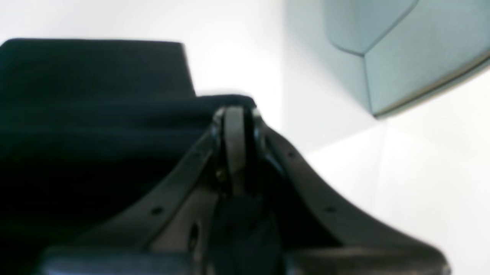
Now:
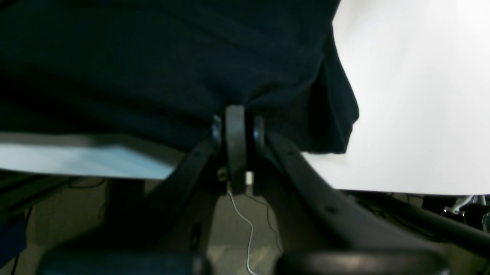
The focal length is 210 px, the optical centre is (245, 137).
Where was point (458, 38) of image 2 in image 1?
out of view
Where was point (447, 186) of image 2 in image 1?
out of view
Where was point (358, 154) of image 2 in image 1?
out of view
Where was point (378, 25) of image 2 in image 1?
out of view
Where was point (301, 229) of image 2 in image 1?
on the gripper
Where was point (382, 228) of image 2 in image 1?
on the gripper
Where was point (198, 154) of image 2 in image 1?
on the gripper
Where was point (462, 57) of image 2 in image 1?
out of view
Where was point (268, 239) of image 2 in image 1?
out of view
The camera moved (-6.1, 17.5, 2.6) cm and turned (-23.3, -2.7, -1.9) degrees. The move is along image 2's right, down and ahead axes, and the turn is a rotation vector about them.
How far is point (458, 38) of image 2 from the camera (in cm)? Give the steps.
Match in image 1: out of view, so can't triangulate
Depth ≈ 21.8 cm
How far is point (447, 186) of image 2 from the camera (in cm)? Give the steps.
Match in image 1: out of view, so can't triangulate
Depth ≈ 22.8 cm
